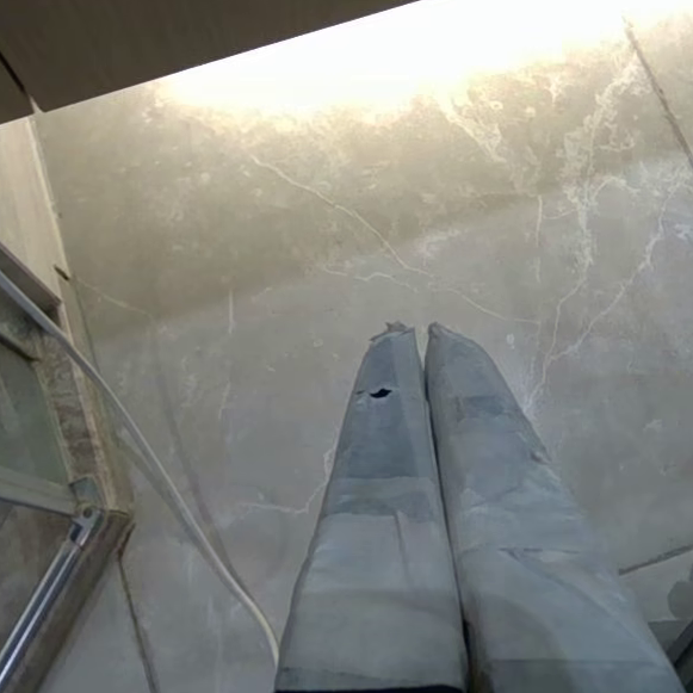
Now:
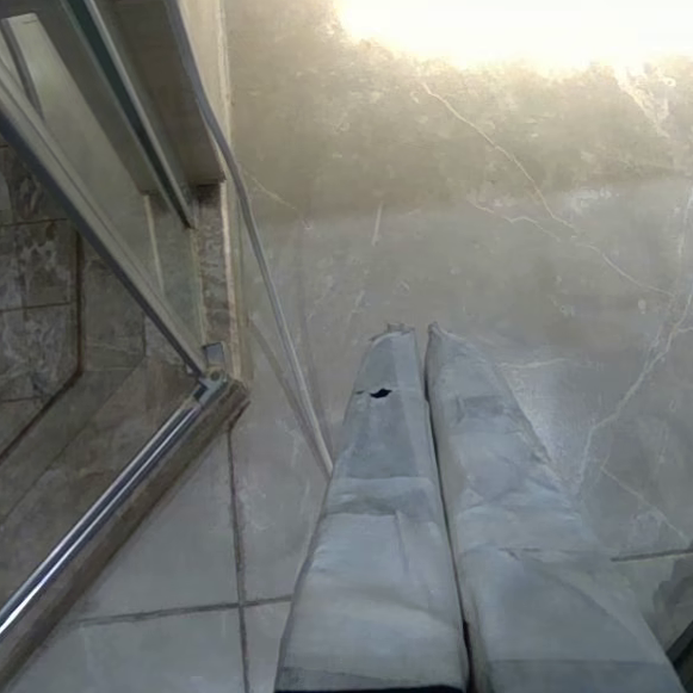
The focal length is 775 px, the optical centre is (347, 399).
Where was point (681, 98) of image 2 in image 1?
[510, 119]
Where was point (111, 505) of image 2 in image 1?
[4, 671]
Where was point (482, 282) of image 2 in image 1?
[348, 348]
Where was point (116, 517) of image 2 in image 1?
[12, 681]
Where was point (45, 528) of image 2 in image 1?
out of view
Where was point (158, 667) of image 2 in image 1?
out of view
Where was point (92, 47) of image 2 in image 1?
out of view
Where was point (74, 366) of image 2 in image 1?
out of view
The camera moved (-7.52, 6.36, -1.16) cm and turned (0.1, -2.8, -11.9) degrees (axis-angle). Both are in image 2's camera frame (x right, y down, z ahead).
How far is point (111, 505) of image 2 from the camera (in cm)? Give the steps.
In image 1: (4, 671)
Lens distortion: small
With the camera's turn undone = (4, 671) rotated by (-0.1, 2.8, 11.9) degrees = (1, 596)
Shift in x = 1 − 111 = -110 px
Pixels from centre = 1 − 347 = -346 px
Depth = (focal length × move right − pixels from centre × move ahead) / shift = (775 × (-7.52) − (-346) × (-1.16)) / (-110) = (-5828 − 401.36) / (-110) = -6229.36 / (-110) = 56.6 cm
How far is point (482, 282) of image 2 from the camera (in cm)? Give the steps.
In image 1: (348, 348)
Lens distortion: small
With the camera's turn undone = (348, 348) rotated by (-0.1, 2.8, 11.9) degrees = (396, 354)
Shift in x = 396 − 482 = -86 px
Pixels from centre = 396 − 347 = 49 px
Depth = (focal length × move right − pixels from centre × move ahead) / shift = (775 × (-7.52) − 49 × (-1.16)) / (-86) = (-5828 − (-56.84)) / (-86) = -5771.16 / (-86) = 67.1 cm
